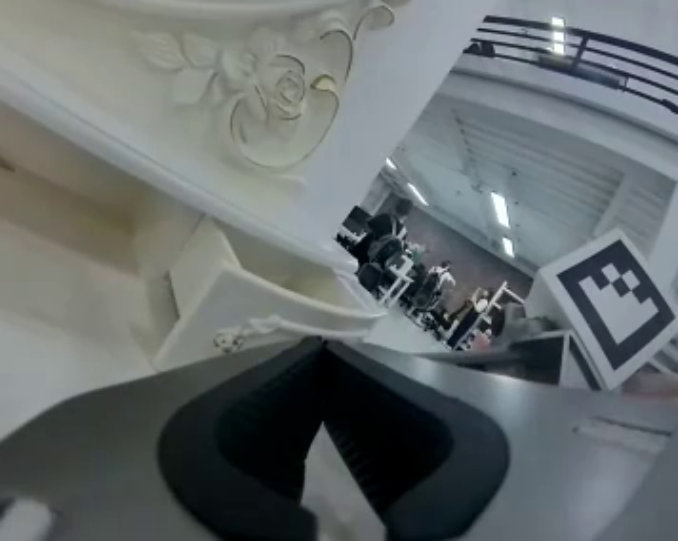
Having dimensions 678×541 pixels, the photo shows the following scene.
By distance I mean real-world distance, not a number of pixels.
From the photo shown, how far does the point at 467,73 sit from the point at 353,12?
9.812 ft

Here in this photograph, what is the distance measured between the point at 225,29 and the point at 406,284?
18.297 feet

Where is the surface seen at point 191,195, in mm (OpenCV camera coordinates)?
(-82, -39, 142)

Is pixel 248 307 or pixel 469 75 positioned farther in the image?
pixel 469 75

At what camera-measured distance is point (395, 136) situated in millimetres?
459

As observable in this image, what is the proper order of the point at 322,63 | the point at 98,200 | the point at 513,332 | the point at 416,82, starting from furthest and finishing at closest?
the point at 416,82, the point at 322,63, the point at 98,200, the point at 513,332

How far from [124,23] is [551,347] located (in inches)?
13.43

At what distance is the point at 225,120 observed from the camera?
9.23 inches

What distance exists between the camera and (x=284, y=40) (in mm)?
219

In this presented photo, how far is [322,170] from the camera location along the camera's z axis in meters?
0.387

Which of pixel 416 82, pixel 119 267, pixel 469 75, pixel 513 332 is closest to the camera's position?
pixel 513 332

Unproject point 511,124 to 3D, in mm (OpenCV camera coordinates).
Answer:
(1708, -1328, 2323)

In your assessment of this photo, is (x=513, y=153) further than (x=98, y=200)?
Yes

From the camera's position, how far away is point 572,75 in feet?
6.332

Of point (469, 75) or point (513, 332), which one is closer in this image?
point (513, 332)

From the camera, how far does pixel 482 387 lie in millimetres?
76

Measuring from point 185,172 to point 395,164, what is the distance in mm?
4399

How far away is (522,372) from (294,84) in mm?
287

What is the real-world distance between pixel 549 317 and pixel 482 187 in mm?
4547

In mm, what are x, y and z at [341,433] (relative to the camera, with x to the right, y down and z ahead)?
(2, 61, 105)

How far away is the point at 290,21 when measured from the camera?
0.677 ft

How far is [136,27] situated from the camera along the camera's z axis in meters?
0.140

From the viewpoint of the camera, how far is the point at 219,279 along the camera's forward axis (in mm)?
132
